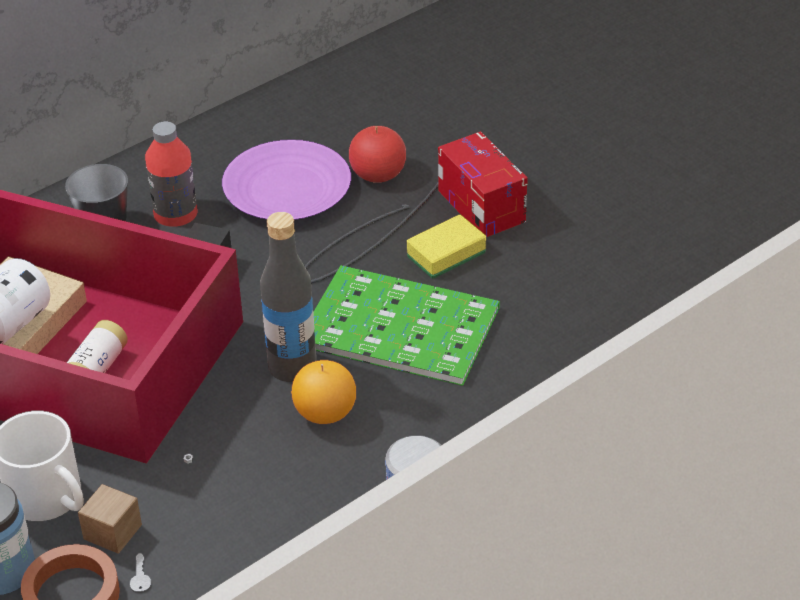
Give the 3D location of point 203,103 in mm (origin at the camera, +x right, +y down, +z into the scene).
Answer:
(-301, -301, 2734)

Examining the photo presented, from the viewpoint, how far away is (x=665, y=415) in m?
1.93

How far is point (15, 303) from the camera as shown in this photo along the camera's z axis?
2.13 metres

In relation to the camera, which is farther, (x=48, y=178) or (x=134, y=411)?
(x=48, y=178)

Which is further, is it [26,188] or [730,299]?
[26,188]

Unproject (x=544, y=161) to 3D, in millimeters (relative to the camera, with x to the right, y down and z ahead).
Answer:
(201, -193, 2486)

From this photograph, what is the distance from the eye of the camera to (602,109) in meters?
2.57

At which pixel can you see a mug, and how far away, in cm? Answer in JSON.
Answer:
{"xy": [44, 480], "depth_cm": 197.4}

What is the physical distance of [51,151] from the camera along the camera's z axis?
8.481 feet

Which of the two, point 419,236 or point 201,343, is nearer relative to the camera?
point 201,343

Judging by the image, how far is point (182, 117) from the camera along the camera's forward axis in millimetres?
2720

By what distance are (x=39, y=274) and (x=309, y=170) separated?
0.46 m

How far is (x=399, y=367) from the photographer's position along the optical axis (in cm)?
218.1

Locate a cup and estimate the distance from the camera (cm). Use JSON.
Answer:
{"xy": [99, 190], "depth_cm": 239.3}

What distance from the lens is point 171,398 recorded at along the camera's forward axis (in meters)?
2.10

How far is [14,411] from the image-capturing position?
2.11 m

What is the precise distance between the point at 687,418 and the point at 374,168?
0.64m

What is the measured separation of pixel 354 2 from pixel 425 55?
21.5cm

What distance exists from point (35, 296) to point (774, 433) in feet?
2.98
